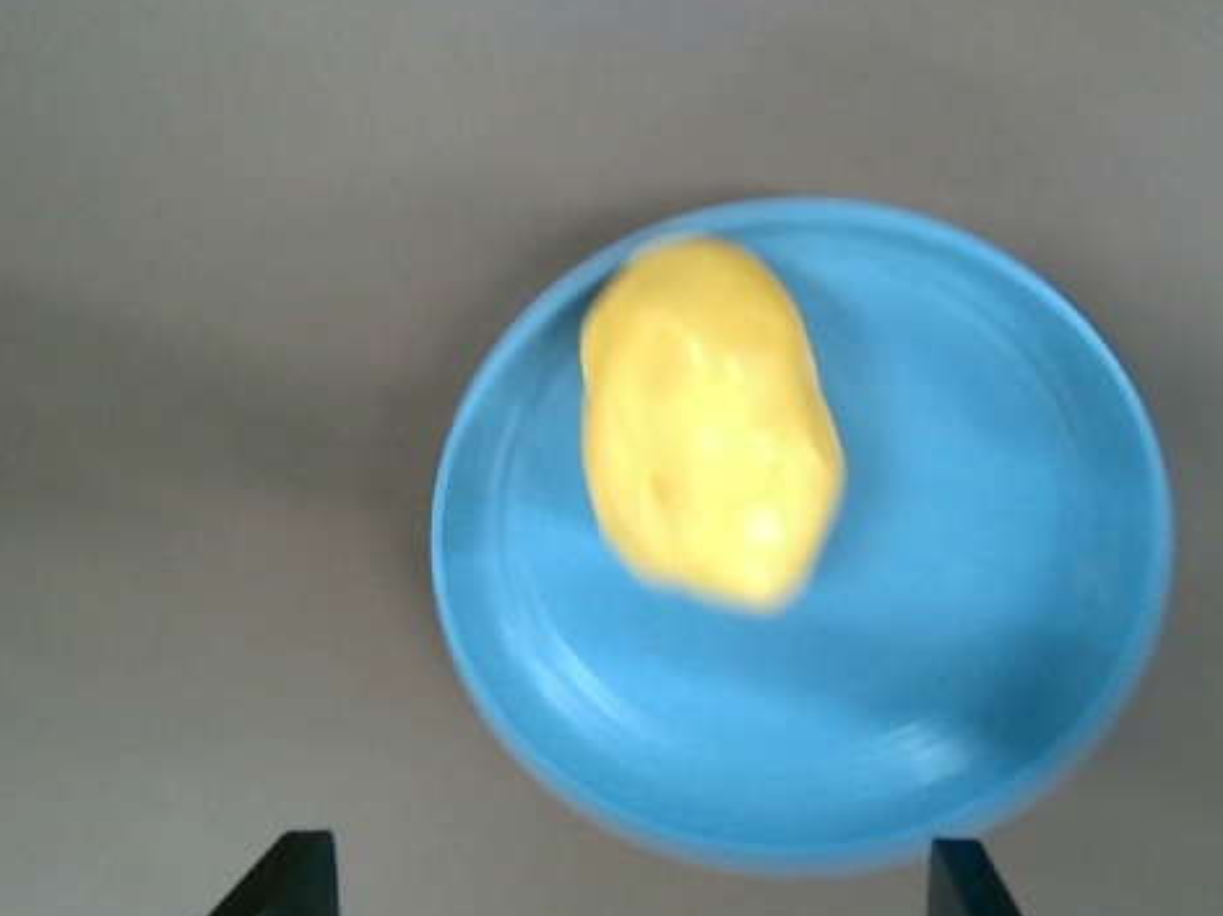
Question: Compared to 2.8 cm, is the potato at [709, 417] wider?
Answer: yep

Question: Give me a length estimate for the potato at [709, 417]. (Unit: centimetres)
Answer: about 8.4 cm

